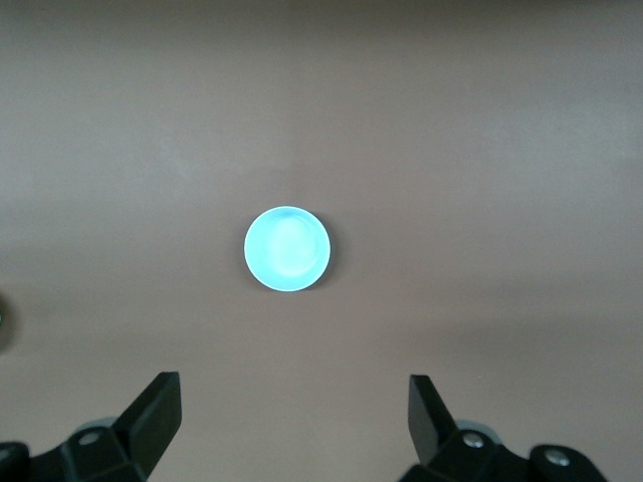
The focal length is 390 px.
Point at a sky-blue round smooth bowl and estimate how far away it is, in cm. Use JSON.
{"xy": [286, 248], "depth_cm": 58.1}
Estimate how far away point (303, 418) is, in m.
0.610
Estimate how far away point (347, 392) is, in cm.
60.3
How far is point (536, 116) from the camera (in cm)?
55.4
